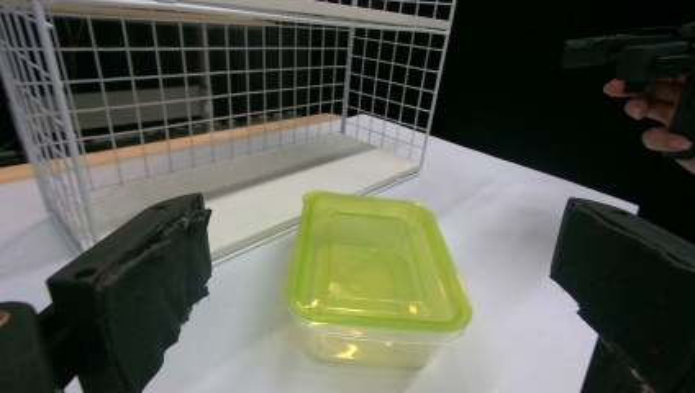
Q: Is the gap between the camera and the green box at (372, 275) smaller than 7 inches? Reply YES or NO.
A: NO
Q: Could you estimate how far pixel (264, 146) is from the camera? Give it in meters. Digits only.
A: 0.493
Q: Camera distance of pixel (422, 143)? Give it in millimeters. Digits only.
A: 616
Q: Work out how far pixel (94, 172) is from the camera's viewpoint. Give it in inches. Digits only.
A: 14.9
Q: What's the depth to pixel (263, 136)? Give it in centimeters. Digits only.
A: 53.6
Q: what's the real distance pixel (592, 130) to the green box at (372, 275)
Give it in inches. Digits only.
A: 22.6
